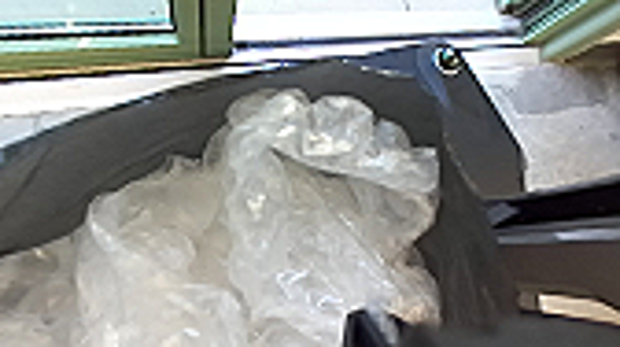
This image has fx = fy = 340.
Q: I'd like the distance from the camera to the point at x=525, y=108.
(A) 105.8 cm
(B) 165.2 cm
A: A
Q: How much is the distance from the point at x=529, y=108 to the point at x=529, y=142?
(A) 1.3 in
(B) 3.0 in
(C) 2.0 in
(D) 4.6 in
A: D
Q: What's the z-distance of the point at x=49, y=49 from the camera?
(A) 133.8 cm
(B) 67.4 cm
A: B
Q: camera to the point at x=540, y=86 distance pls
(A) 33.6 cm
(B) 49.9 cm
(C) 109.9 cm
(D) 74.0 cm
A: C
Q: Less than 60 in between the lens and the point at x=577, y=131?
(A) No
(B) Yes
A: B
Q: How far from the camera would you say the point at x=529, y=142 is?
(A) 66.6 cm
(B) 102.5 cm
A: B
